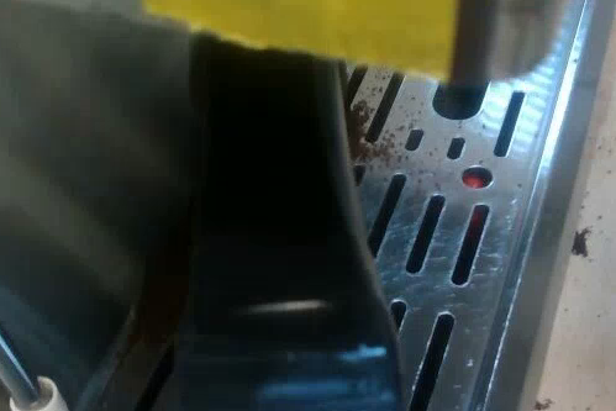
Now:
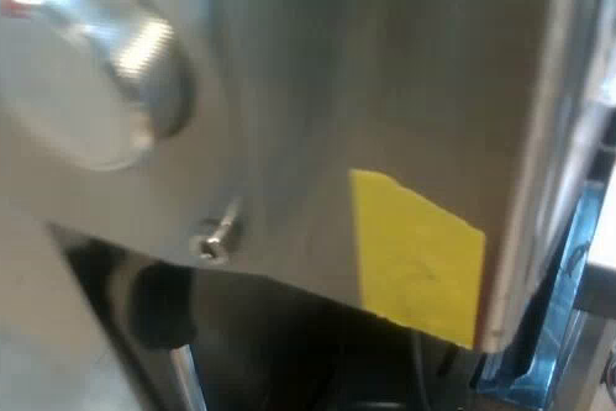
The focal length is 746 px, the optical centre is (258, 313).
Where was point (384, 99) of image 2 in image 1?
out of view
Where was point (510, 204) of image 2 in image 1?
out of view
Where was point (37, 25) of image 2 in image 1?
out of view
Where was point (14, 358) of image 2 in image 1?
out of view
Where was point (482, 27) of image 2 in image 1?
out of view
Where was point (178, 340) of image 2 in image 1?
out of view
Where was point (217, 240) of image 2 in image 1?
out of view
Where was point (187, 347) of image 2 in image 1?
out of view
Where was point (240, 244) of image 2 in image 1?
out of view
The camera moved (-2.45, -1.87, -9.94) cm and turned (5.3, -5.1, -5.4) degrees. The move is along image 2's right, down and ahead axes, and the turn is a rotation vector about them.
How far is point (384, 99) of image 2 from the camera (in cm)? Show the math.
Same point in image 1: out of view, so can't triangulate
Estimated depth ≈ 12.1 cm
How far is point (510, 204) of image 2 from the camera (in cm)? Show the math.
Same point in image 1: out of view, so can't triangulate
Estimated depth ≈ 12.4 cm
